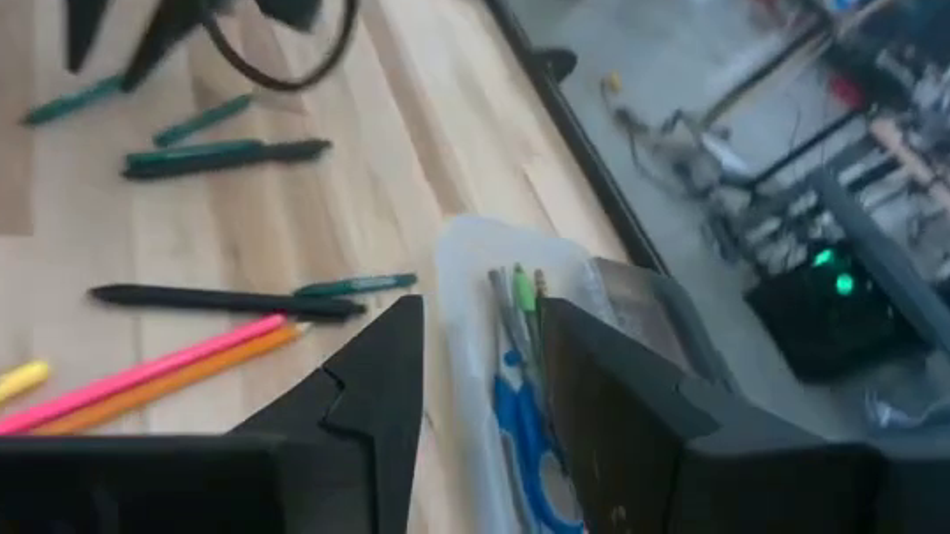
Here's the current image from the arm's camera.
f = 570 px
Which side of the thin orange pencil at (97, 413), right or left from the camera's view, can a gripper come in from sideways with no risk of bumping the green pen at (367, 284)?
left
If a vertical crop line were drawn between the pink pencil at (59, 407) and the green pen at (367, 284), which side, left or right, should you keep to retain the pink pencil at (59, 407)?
left
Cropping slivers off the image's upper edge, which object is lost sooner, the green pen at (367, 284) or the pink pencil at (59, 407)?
the green pen
